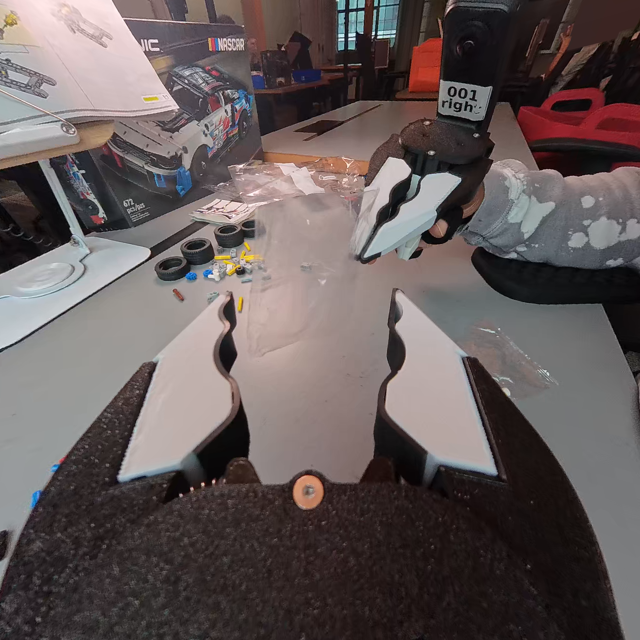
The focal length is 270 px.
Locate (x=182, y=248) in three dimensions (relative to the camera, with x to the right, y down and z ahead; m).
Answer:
(-0.196, -0.102, 0.385)

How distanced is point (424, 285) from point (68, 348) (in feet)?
1.34

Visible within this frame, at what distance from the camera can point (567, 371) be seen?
0.24 meters

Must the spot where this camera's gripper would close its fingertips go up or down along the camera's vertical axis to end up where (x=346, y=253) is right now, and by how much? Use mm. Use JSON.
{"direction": "up", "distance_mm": 80}

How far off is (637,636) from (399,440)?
0.646 feet

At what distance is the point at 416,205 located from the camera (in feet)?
0.65

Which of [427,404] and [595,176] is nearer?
[427,404]

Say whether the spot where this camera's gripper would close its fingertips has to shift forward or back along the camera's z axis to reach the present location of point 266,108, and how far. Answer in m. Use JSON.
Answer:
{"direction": "forward", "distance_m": 2.656}

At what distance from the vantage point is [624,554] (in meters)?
0.15

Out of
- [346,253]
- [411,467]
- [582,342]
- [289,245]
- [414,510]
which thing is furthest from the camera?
[289,245]

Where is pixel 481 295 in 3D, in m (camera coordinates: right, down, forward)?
(0.195, -0.029, 0.324)

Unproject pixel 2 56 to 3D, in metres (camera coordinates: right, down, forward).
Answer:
(-0.308, -0.255, 0.260)

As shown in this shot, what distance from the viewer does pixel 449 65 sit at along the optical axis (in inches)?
7.76

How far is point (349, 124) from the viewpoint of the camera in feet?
3.24

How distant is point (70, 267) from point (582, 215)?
24.59 inches

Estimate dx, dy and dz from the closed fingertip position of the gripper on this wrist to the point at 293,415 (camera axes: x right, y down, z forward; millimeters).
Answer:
(-22, 94, 71)

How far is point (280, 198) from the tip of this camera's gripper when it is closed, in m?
0.44

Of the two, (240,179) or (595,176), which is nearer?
(595,176)

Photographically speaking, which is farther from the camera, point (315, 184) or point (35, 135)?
point (315, 184)

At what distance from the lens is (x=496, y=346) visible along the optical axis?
269mm

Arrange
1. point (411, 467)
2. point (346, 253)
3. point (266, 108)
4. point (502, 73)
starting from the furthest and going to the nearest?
1. point (266, 108)
2. point (346, 253)
3. point (502, 73)
4. point (411, 467)

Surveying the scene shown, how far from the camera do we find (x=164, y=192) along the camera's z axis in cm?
51.3

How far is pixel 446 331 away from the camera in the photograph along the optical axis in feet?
0.94

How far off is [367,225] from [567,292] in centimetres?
26.6

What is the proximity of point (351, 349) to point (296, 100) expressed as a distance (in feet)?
12.59

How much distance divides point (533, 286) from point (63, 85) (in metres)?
0.57

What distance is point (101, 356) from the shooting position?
0.900 ft
